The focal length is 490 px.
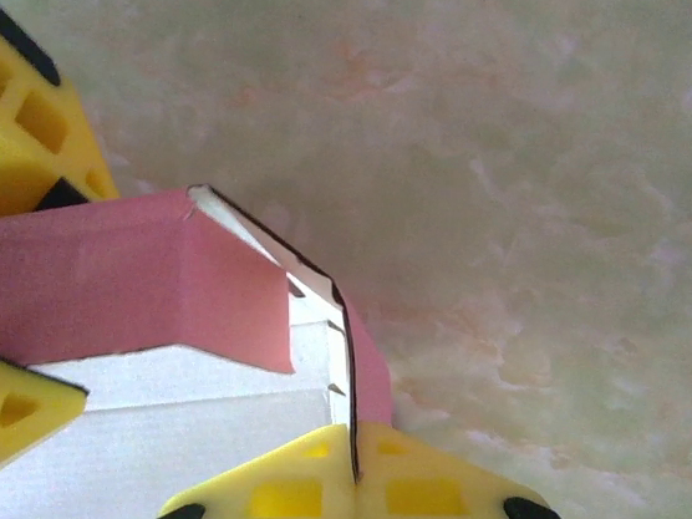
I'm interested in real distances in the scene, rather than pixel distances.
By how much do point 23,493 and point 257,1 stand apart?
0.24 meters

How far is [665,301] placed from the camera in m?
0.19

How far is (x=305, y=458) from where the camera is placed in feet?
0.25

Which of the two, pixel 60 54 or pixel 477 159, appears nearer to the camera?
pixel 477 159

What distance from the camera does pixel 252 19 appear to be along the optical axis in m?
0.21

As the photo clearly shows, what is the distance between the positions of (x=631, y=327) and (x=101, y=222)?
0.19 m

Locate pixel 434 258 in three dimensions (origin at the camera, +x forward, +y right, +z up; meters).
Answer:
(0.201, 0.037, 0.000)

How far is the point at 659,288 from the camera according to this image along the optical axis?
191 millimetres

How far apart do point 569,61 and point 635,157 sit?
1.89 inches

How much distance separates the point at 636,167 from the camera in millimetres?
195

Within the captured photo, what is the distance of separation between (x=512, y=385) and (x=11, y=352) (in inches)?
6.81

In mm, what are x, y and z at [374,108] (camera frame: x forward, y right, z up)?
(207, 12, 64)

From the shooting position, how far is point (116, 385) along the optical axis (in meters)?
0.21

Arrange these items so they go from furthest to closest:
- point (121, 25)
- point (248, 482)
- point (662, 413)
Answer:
1. point (121, 25)
2. point (662, 413)
3. point (248, 482)

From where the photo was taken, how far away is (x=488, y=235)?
0.20 m

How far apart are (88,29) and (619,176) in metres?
0.24

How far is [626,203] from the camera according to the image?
0.20 meters

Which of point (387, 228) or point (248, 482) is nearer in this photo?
point (248, 482)

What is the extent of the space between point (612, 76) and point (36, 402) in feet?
0.73

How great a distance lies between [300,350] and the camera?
20.3 centimetres

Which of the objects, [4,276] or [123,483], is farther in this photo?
[123,483]

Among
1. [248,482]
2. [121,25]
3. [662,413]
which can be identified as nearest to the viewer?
[248,482]

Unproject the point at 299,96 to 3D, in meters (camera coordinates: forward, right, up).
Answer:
(0.211, -0.020, 0.071)
